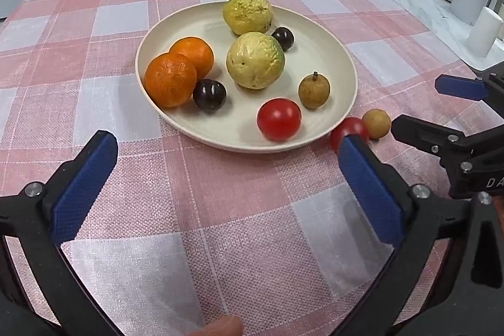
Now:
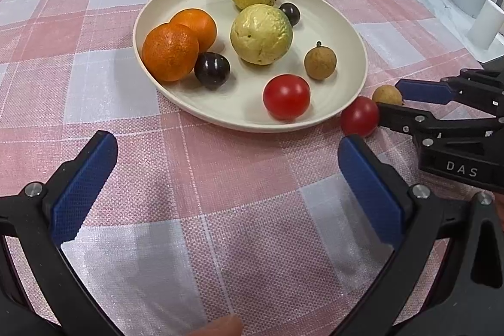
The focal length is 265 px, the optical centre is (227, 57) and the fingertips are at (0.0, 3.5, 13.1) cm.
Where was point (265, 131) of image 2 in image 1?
[258, 151]
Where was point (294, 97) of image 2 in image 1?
[285, 119]
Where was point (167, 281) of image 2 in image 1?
[169, 287]
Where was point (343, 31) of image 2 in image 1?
[335, 53]
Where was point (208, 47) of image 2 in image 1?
[206, 74]
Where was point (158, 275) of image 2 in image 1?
[160, 282]
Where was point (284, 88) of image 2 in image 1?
[276, 111]
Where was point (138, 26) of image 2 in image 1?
[140, 55]
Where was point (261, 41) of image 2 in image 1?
[254, 68]
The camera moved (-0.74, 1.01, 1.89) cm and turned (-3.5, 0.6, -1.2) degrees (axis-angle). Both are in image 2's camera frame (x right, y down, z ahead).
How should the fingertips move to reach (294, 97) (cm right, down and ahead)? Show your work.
In image 1: (285, 119)
Lens distortion: small
With the camera's turn undone = (285, 119) rotated by (3.5, -0.6, 1.2) degrees = (280, 103)
Disparity in x = 280 - 294 = -14 px
Pixels from centre = 280 - 227 = 53 px
Depth = (focal length × move right - pixels from centre × move ahead) / disparity = (265 × (-0.74) - 53 × 1.89) / (-14) = (-196.1 - 100.17) / (-14) = -296.27 / (-14) = 21.2 cm
Right of the camera ≈ 5.5 cm
Down from the camera ≈ 3.3 cm
From the fingertips = (right, down, depth) - fingertips = (5.5, 3.3, 21.2) - (0.0, 3.5, 13.1) = (5.5, -0.2, 8.1) cm
If I closed now, would that point be between the fingertips? no
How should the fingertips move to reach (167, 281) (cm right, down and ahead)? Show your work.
In image 1: (169, 287)
Lens distortion: too large to triangulate
Estimated depth ≈ 12.2 cm
Right of the camera ≈ -3.9 cm
Down from the camera ≈ 14.4 cm
From the fingertips = (right, down, depth) - fingertips = (-3.9, 14.4, 12.2) - (0.0, 3.5, 13.1) = (-3.9, 10.9, -0.9) cm
If I closed now, would that point be between the fingertips? no
